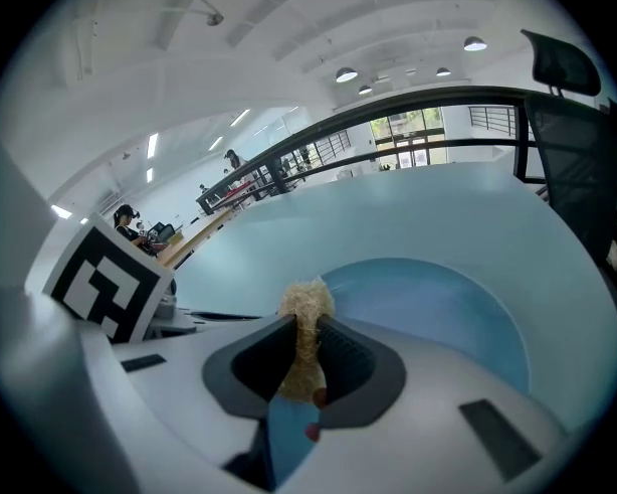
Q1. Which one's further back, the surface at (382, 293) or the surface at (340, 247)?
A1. The surface at (340, 247).

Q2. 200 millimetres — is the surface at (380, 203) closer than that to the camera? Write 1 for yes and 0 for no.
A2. 0

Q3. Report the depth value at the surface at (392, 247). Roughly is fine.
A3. 224 millimetres.

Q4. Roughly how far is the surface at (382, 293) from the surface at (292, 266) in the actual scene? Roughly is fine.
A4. 170 millimetres.

